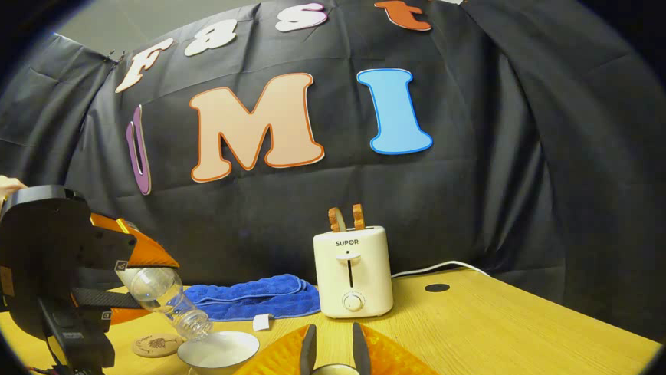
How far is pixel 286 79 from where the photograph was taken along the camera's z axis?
0.691 meters

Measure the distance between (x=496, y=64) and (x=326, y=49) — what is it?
581mm

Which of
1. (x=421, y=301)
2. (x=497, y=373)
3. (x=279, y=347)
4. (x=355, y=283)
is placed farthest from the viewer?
(x=421, y=301)

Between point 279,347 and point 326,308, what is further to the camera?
point 326,308

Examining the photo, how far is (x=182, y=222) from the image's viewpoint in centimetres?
65.8

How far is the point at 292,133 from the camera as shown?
2.178ft

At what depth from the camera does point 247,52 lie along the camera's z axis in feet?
2.440

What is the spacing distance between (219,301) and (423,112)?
0.764 meters

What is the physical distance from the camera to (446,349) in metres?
0.214

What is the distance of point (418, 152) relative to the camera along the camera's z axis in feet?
2.051

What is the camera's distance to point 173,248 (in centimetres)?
66.3

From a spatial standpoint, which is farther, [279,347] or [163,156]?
[163,156]

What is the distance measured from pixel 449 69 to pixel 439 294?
0.749 meters

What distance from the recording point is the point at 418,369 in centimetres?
7.0

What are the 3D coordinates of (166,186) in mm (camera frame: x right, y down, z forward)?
(-538, -24, 661)

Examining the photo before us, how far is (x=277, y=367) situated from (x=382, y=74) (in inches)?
31.51

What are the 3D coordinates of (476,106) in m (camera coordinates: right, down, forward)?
(0.419, -0.290, 0.604)

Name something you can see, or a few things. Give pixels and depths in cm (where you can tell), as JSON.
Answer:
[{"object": "bottle", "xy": [164, 295]}, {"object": "cream toaster", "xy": [353, 271], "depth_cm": 37.3}, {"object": "folded blue towel", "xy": [252, 297], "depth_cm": 48.0}, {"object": "round cork coaster", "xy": [155, 345], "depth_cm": 22.8}]
